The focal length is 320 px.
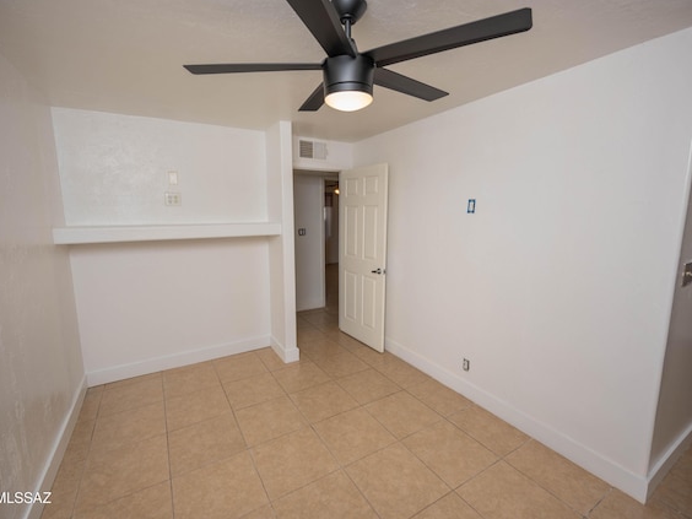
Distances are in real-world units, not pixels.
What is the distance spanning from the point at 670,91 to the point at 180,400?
369 centimetres

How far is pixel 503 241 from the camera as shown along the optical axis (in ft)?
7.66

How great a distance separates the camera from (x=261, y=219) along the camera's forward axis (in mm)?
3447

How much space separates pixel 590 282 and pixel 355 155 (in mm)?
2740

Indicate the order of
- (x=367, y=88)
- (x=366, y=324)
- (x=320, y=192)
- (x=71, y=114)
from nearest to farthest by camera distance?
1. (x=367, y=88)
2. (x=71, y=114)
3. (x=366, y=324)
4. (x=320, y=192)

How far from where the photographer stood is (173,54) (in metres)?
1.66

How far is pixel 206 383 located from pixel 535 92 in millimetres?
3422

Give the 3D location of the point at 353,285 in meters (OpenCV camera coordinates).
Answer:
(0.09, 0.31, 3.84)

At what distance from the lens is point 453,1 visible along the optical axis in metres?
1.28

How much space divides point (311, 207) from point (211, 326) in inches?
91.5

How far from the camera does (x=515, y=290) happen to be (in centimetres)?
229

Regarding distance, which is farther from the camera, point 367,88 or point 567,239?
point 567,239

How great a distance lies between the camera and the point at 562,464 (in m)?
2.01

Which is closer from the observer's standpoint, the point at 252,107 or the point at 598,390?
the point at 598,390

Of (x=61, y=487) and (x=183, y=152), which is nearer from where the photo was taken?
(x=61, y=487)

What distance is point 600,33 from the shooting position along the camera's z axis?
1.53 meters

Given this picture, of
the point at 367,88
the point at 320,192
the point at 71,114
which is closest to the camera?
the point at 367,88

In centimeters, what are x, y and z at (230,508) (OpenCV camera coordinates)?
(-62, 132, 167)

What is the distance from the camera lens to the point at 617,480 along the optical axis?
6.03ft

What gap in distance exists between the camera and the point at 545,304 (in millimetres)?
2125

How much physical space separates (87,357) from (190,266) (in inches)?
44.9

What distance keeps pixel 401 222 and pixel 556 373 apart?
179cm

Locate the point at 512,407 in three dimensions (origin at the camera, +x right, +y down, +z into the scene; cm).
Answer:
(121, 109, 236)
